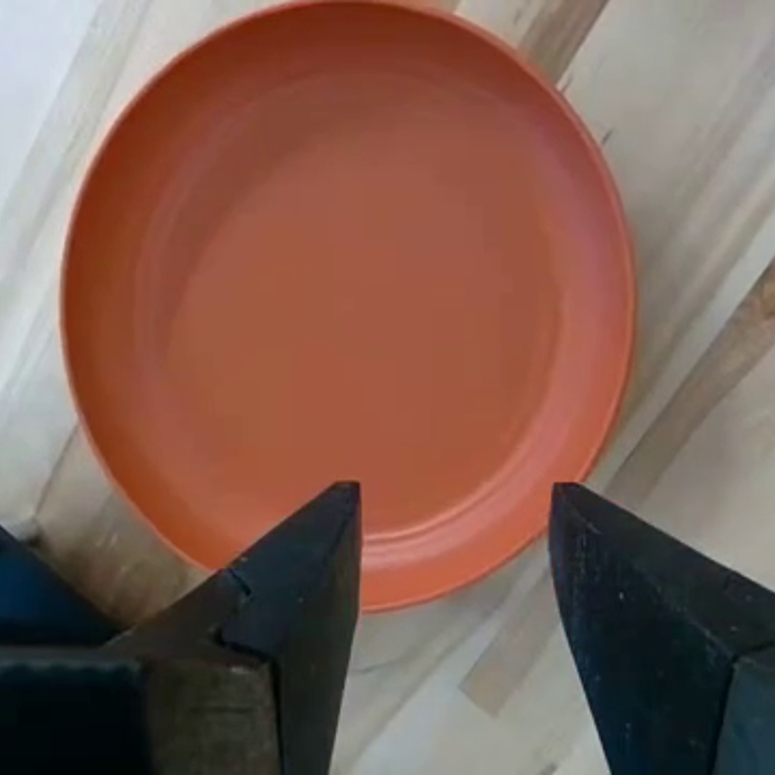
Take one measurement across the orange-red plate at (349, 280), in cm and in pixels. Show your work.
Physical size: about 19.6 cm
Edges: (74, 222), (625, 371)
Size in the image = sqrt((625 - 74)^2 + (371 - 222)^2) = 571 px
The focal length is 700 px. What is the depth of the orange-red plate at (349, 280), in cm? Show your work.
Depth = focal length * physical size / size in the image = 700 * 19.6 / 571 = 24.0 cm
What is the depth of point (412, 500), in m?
0.248
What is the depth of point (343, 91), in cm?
23.9
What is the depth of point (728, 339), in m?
0.221
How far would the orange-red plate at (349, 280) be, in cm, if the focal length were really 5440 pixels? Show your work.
Depth = focal length * physical size / size in the image = 5440 * 19.6 / 571 = 186.7 cm
